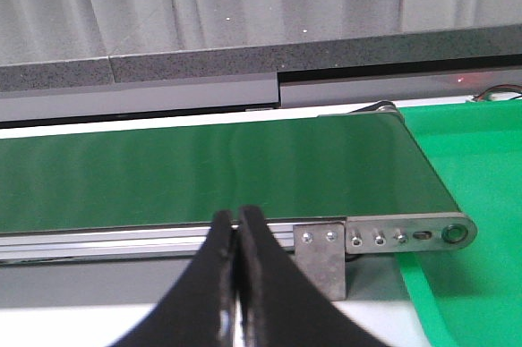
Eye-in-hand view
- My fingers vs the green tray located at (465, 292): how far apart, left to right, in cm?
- right by 15.9cm
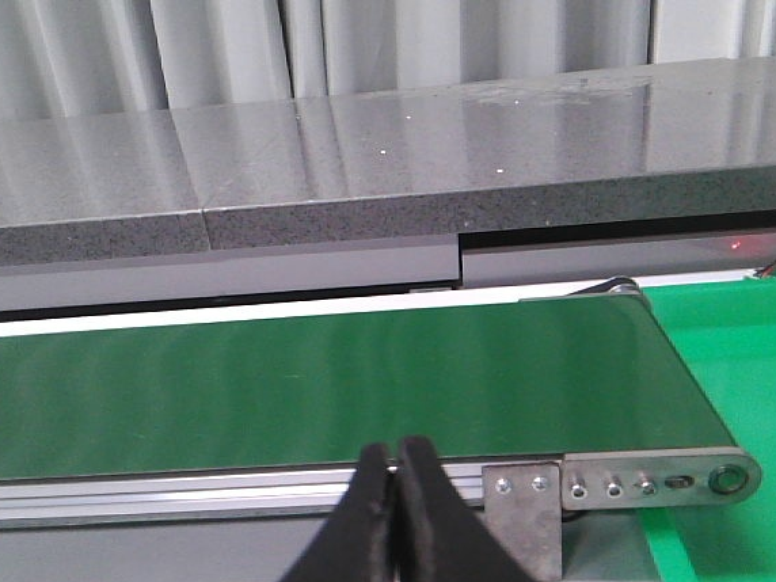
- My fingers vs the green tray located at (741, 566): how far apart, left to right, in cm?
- right by 15.9cm
